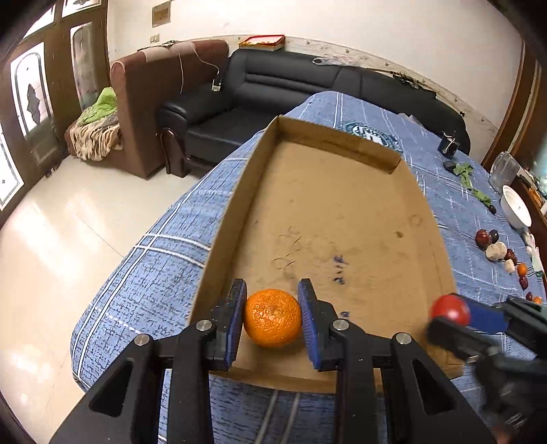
Input: Tell me how far into the scene the point at 266,116 sits, measured from the camera. Use m. Roughly is fine. Just the number.
Output: 1.23
Input: Please tell me the depth of the point at 252,322 as seen from the camera. Use m. Roughly is fine. Just the number.
Output: 0.10
Input: Range to the point at 194,290 in m? Roughly is fine. Just the number.
Output: 0.14
Input: Roughly how far is the point at 133,137 from the point at 310,268 in the actual scene in m? Roughly is fine. Just the number.
Output: 1.41
Input: Say how far the point at 384,72 is from the point at 194,290. Use m. Roughly is fine. Just the number.
Output: 1.64
Input: Work out how far the point at 266,116 is from the point at 252,322. Use m. Roughly is fine. Just the number.
Output: 1.38
Input: Would you say the point at 310,268 sits under 0.1 m away from the camera?
Output: nope
Input: how far away is the point at 240,109 from the camera in this shot
Use m. Roughly is fine. Just the number.
Output: 1.27
